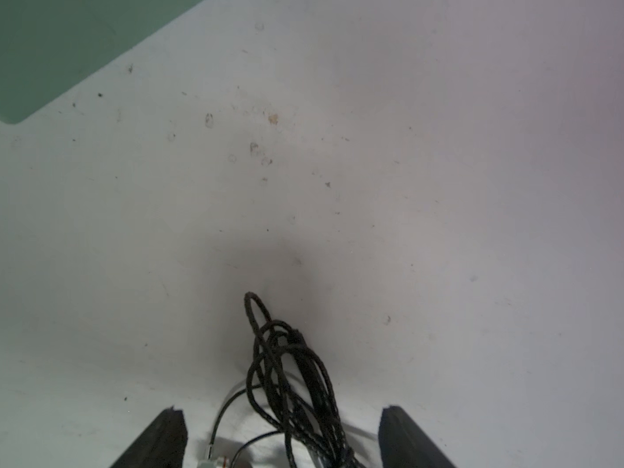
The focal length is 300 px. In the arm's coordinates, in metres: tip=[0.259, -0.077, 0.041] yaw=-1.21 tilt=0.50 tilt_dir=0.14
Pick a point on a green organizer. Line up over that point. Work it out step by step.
Green organizer: at (0, 49)
Where the gripper would land: (277, 388)
Offset right in the image ≈ -0.085 m
Offset up in the image ≈ 0.108 m
Image right, in the arm's axes = (cos(yaw), sin(yaw)) = (cos(-1.21), sin(-1.21)) = (0.353, -0.936)
Image up, in the arm's axes = (-sin(yaw), cos(yaw)) = (0.936, 0.353)
Move = offset right · image right + offset up · image up = -0.085 · (0.353, -0.936) + 0.108 · (0.936, 0.353) = (0.071, 0.118) m
Goal = tip + move = (0.259, -0.077) + (0.071, 0.118) = (0.330, 0.041) m
Distance to move = √(0.071² + 0.118²) = 0.138 m
Already lined up (within 0.02 m)? 0.138 ≥ 0.02, so no
